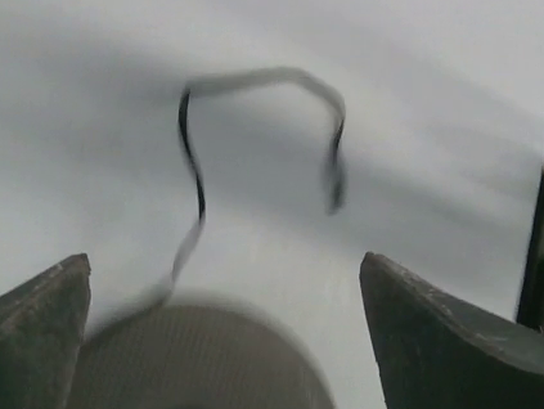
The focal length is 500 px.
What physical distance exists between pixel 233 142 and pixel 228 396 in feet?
0.682

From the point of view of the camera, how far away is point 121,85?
0.420 m

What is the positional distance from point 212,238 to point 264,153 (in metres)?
0.086

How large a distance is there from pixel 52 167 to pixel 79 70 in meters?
0.089

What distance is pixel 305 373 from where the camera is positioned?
329mm

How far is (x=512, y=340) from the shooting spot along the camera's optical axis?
0.088m

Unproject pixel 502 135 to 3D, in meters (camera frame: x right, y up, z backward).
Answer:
(0.216, 0.065, -0.489)

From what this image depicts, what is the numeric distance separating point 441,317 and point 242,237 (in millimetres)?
315

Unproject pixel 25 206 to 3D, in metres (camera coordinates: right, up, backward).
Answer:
(-0.193, -0.002, -0.378)

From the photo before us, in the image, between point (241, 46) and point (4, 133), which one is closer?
point (4, 133)

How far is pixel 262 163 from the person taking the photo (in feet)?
1.407

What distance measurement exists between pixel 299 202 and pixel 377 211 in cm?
7.0

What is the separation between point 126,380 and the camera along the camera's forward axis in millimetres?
303

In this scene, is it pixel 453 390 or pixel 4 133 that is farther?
pixel 4 133

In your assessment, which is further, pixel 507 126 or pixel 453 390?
pixel 507 126

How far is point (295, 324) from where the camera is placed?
15.78 inches

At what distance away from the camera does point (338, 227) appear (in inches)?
16.93

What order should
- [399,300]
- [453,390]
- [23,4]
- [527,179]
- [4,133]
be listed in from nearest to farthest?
[453,390] → [399,300] → [4,133] → [23,4] → [527,179]

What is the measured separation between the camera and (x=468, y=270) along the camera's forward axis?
44.6 centimetres

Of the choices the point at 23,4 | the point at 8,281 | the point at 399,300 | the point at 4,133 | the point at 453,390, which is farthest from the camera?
the point at 23,4

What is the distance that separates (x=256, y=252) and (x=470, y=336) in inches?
12.70

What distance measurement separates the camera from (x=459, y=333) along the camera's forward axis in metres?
0.091

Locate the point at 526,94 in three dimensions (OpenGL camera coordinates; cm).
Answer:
(24.7, 10.7, -50.8)
